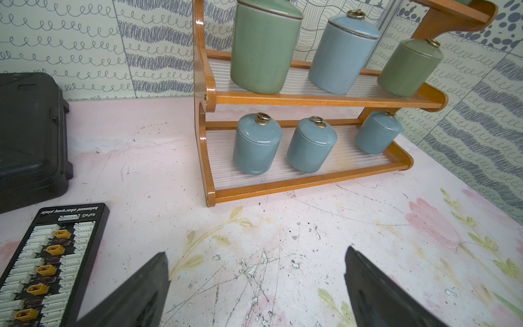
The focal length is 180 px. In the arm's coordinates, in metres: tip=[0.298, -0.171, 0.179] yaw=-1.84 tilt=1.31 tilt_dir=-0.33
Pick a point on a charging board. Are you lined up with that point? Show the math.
Charging board: pixel (54, 254)
Going straight down, the gripper lands at: (229, 324)
Offset right in the image ≈ -0.196 m
Offset up in the image ≈ 0.046 m
Image right, in the arm's axes = (cos(yaw), sin(yaw)) = (cos(-1.84), sin(-1.84)) = (-0.266, -0.964)
Image up, in the arm's axes = (-sin(yaw), cos(yaw)) = (0.964, -0.266)
Move = offset right × image right + offset up × image up = -0.196 × (-0.266, -0.964) + 0.046 × (0.964, -0.266) = (0.096, 0.177) m
New position = tip + move = (0.298, -0.171) + (0.096, 0.177) = (0.394, 0.006) m
Distance to move = √(0.096² + 0.177²) = 0.201 m
Lined up (within 0.02 m)? 0.201 ≥ 0.02, so no
